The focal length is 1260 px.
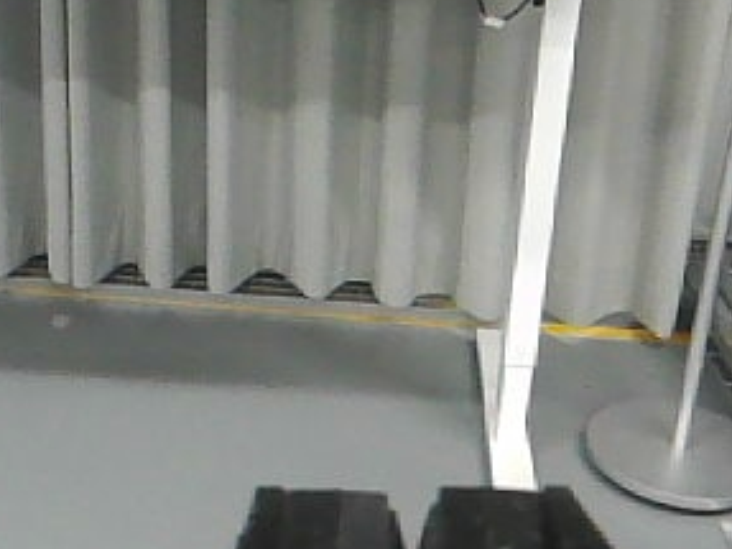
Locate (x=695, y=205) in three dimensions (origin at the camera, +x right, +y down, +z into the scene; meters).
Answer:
(0.575, -0.120, 2.189)

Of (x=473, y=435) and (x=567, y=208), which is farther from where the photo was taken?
(x=567, y=208)

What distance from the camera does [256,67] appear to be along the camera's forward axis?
84.42 inches

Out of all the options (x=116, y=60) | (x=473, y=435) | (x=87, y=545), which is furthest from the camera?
(x=116, y=60)

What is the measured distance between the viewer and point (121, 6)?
209.6 centimetres

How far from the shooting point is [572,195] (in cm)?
220.4

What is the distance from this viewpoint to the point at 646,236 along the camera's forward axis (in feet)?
7.30

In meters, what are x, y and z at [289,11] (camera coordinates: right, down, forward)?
(-0.128, -0.439, 2.106)

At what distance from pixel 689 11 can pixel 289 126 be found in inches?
27.58

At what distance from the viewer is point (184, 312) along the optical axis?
7.493 feet

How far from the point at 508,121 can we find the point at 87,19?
718 millimetres

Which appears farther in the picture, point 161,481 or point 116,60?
point 116,60

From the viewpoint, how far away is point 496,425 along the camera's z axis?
1915mm

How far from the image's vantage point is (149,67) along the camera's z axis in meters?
2.12

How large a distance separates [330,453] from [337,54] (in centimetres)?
67.6

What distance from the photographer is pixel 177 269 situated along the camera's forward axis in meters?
2.30

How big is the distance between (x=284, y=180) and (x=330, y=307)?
24.9 centimetres

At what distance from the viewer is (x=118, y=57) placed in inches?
83.97

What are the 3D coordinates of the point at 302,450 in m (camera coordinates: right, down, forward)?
(-0.095, 0.263, 1.896)

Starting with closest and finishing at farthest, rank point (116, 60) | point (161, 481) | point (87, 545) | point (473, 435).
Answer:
point (87, 545) → point (161, 481) → point (473, 435) → point (116, 60)

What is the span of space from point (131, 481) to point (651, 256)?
0.99m

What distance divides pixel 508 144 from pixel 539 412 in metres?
0.46

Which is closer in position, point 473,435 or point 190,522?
point 190,522
